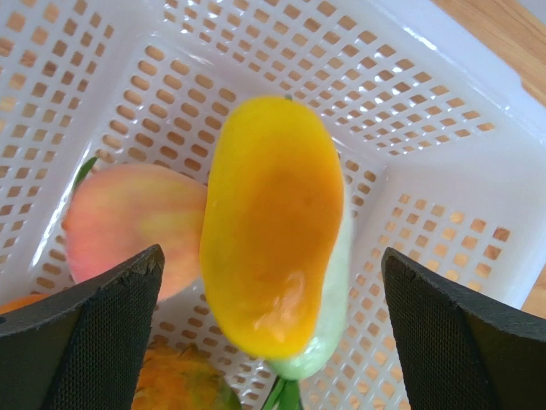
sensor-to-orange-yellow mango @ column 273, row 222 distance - 144 mm.
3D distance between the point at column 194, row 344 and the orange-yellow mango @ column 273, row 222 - 145 mm.
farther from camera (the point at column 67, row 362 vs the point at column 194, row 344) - The point at column 194, row 344.
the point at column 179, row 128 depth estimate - 226 mm.
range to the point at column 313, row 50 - 178 mm.
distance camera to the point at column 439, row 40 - 145 mm.
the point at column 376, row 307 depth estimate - 232 mm.
